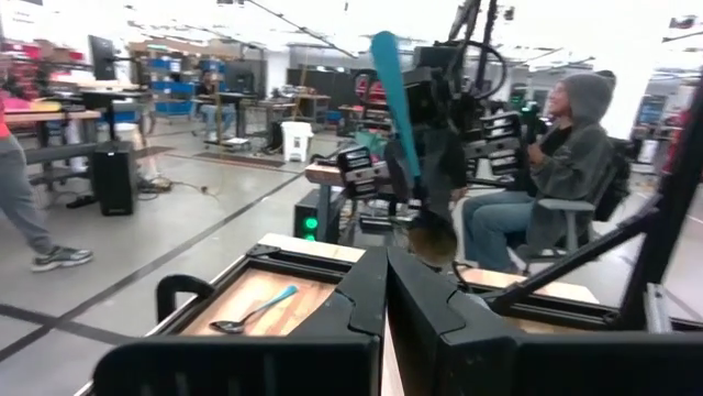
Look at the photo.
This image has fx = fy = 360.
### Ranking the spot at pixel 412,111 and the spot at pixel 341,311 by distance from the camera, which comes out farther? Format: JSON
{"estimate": "spot at pixel 412,111"}

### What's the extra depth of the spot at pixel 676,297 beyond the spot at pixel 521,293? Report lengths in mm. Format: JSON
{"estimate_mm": 1855}

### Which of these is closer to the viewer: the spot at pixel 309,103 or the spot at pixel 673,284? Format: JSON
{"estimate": "spot at pixel 673,284"}

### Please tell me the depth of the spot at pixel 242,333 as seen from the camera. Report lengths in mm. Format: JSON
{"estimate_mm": 555}

